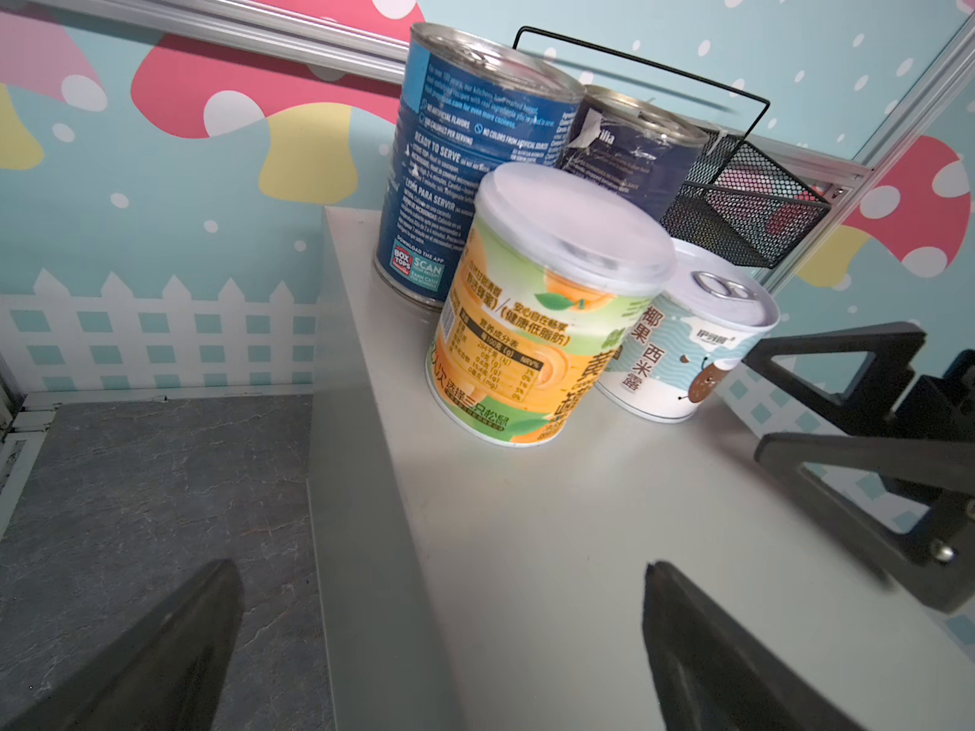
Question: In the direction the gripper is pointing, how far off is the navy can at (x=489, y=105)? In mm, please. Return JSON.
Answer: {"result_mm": 130}

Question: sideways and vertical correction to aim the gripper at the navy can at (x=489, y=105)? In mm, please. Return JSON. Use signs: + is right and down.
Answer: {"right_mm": 23, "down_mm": -97}

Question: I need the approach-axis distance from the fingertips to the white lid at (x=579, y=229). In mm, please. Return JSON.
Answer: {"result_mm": 76}

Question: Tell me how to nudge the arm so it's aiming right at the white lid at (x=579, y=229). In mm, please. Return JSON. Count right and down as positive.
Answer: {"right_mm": 48, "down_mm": -61}

